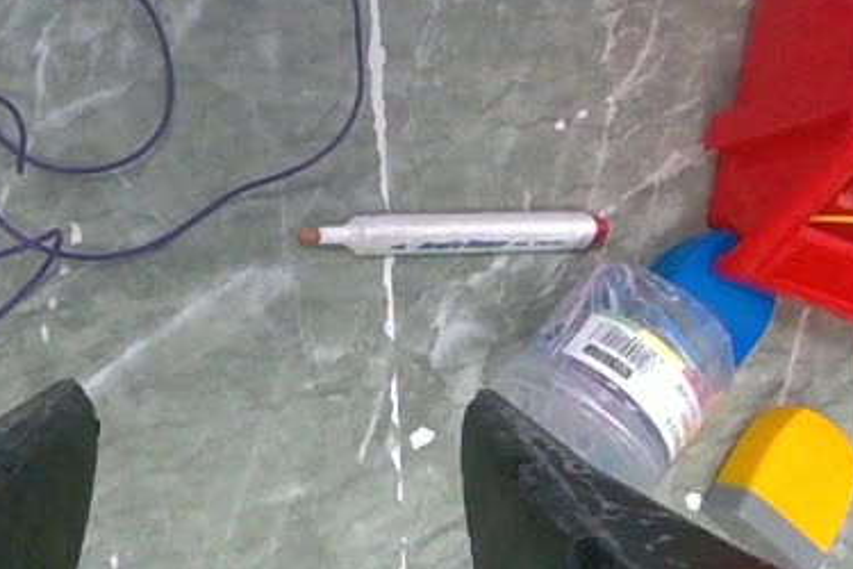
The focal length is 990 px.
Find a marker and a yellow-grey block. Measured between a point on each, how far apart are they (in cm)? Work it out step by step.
Marker: at (453, 231), depth: about 32.2 cm
Yellow-grey block: at (783, 483), depth: about 34.6 cm
Gap across the image: about 14.9 cm
Depth gap = 34.6 - 32.2 = 2.4 cm
Total distance = sqrt(gap across the image^2 + depth gap^2) = sqrt(14.9^2 + 2.4^2) = 15.1 cm
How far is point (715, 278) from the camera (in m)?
0.341
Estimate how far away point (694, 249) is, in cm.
34.6
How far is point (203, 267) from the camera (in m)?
0.305
